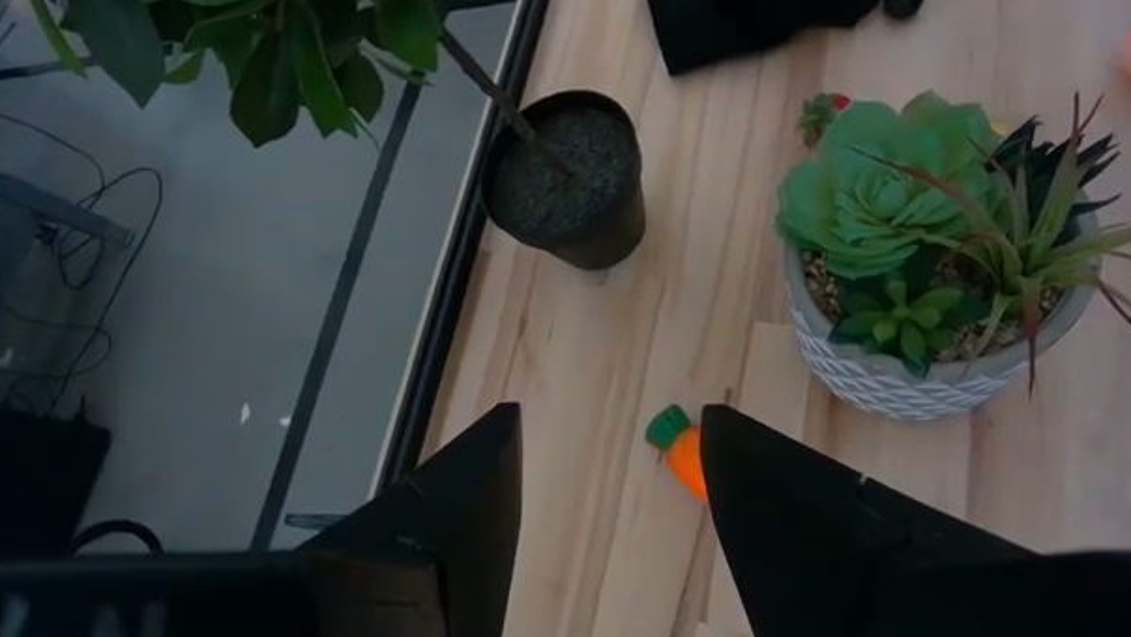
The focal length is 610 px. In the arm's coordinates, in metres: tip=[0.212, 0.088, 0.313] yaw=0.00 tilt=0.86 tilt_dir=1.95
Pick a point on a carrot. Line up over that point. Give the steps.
Carrot: at (678, 456)
Going straight down, the gripper lands at: (781, 562)
Error right in the image ≈ -0.050 m
Error up in the image ≈ 0.064 m
Image right, in the arm's axes = (cos(yaw), sin(yaw)) = (cos(0.00), sin(0.00)) = (1.000, 0.000)
Image up, in the arm's axes = (-sin(yaw), cos(yaw)) = (0.000, 1.000)
Move = error right × image right + error up × image up = -0.050 × (1.000, 0.000) + 0.064 × (0.000, 1.000) = (-0.050, 0.064) m
Target = tip + move = (0.212, 0.088) + (-0.050, 0.064) = (0.162, 0.152) m
Distance to move = √((-0.050)² + 0.064²) = 0.081 m
Lined up before moving (within 0.02 m)? 0.081 ≥ 0.02, so no
